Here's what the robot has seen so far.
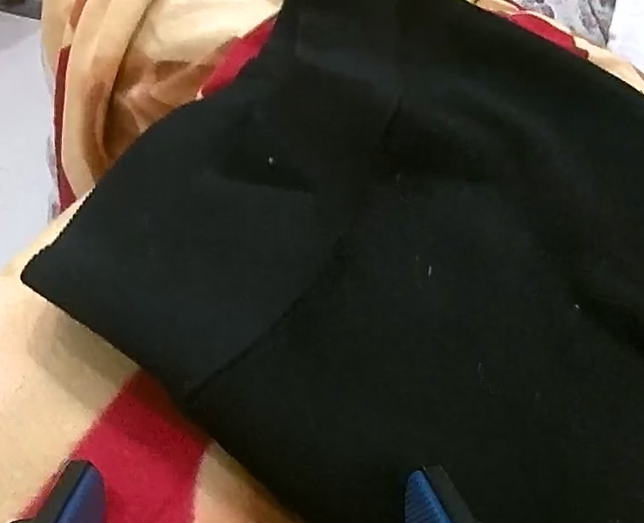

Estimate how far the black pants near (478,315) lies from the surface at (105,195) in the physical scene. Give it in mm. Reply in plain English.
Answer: Close to 114 mm.
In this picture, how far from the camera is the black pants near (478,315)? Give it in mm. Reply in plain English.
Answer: It's about 155 mm away.
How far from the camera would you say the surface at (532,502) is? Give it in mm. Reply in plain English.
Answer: Depth: 130 mm.
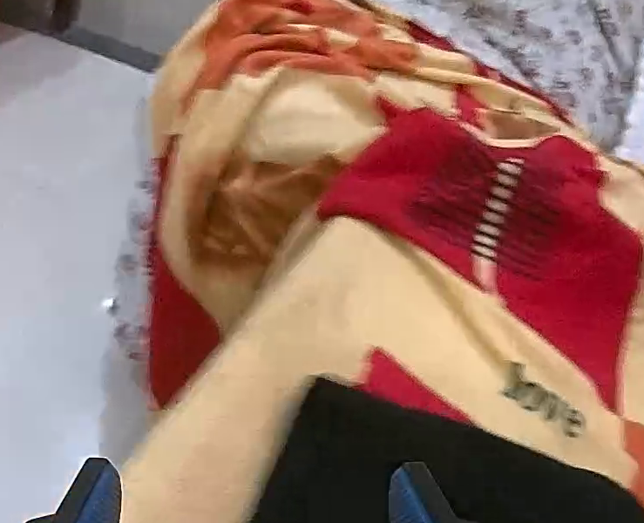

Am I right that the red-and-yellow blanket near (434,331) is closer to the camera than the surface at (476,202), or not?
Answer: Yep
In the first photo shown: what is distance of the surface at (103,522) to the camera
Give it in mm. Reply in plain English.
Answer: I'd estimate 102 mm.
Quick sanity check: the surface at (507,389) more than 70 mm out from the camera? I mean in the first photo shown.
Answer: Yep
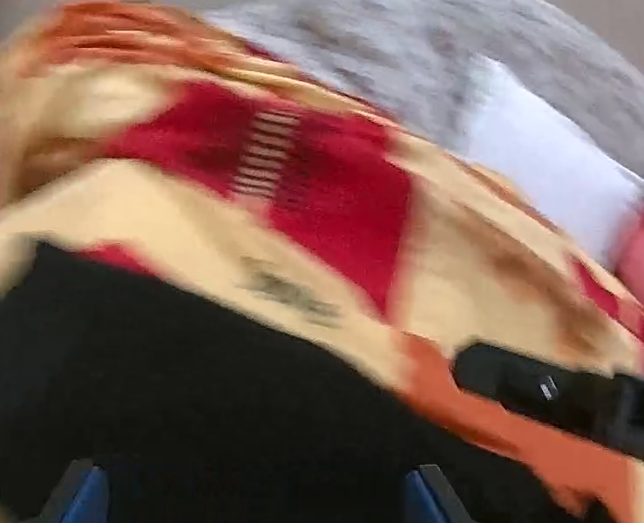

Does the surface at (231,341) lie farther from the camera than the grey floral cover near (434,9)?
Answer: Nope
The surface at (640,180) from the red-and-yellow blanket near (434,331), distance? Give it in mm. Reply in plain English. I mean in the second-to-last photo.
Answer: It's about 342 mm.
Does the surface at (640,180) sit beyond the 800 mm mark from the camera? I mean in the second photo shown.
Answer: Nope
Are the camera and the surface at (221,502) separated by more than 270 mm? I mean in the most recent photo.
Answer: Nope
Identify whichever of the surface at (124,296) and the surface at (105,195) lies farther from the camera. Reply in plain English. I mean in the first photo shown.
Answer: the surface at (105,195)
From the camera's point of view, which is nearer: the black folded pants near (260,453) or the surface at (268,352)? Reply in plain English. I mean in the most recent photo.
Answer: The black folded pants near (260,453) sits closer.
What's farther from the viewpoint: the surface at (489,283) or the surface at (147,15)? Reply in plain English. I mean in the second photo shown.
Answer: Probably the surface at (147,15).
